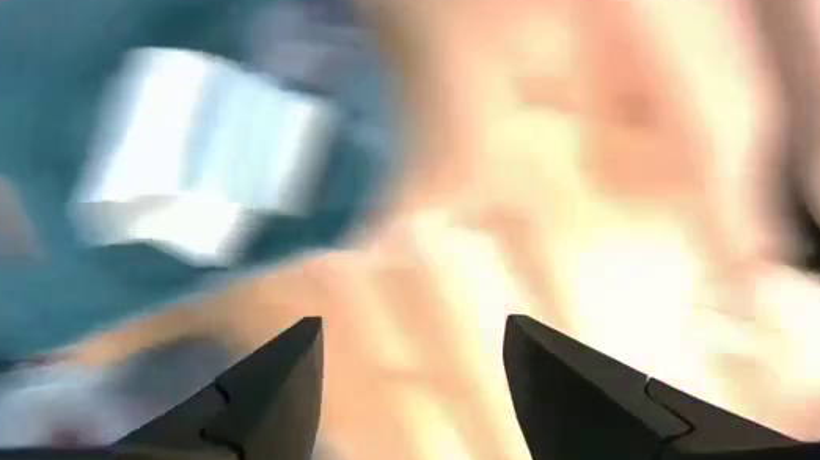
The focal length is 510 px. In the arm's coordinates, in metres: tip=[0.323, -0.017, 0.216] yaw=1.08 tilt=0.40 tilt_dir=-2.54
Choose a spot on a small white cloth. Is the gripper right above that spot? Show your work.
Small white cloth: pixel (212, 140)
Where the gripper would land: (520, 229)
Gap right in the image ≈ -0.176 m
Gap up in the image ≈ 0.054 m
Image right, in the arm's axes = (cos(yaw), sin(yaw)) = (cos(1.08), sin(1.08)) = (0.471, 0.882)
Image up, in the arm's axes = (-sin(yaw), cos(yaw)) = (-0.882, 0.471)
Move = gap right × image right + gap up × image up = -0.176 × (0.471, 0.882) + 0.054 × (-0.882, 0.471) = (-0.131, -0.130) m
Target = tip + move = (0.323, -0.017) + (-0.131, -0.130) = (0.192, -0.147) m
Distance to move = √((-0.131)² + (-0.130)²) = 0.185 m
Lined up (within 0.02 m)? 0.185 ≥ 0.02, so no
